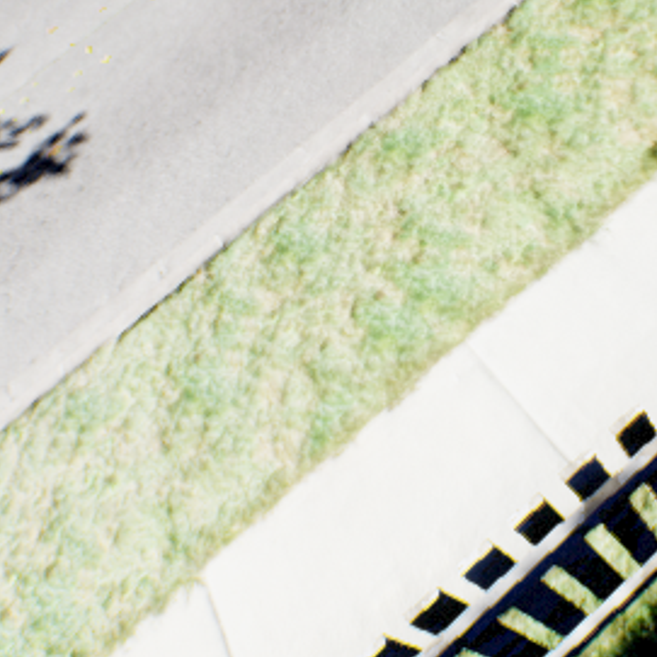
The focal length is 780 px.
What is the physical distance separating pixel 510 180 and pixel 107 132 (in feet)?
14.2

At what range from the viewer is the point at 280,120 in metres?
6.15

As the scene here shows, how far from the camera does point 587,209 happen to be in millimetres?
4039

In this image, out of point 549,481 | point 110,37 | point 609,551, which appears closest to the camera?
point 609,551

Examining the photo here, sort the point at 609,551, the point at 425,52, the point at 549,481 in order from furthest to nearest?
1. the point at 425,52
2. the point at 549,481
3. the point at 609,551

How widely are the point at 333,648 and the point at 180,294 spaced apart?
2.64 m

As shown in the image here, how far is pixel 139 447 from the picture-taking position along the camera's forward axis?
16.3 feet

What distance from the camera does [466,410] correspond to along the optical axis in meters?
3.89

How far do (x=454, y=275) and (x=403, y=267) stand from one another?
356 mm

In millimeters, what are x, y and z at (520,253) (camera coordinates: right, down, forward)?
(1071, -420, 4151)

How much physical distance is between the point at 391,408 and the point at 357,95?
2749mm

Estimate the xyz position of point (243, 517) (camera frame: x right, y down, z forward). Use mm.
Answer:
(-388, 947, 4316)

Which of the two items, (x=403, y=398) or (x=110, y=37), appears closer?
(x=403, y=398)

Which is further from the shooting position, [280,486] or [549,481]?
[280,486]

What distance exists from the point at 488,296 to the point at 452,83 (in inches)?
71.6

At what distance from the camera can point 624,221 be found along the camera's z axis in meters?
3.89

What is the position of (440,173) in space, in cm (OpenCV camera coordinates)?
(72, -99, 477)

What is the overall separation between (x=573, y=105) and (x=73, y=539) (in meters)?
3.84

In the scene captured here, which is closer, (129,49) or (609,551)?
(609,551)

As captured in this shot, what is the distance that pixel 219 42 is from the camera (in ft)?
23.8

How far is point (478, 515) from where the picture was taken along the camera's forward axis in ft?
11.8

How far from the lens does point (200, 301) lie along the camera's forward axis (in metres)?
5.36

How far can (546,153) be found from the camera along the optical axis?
14.4 feet
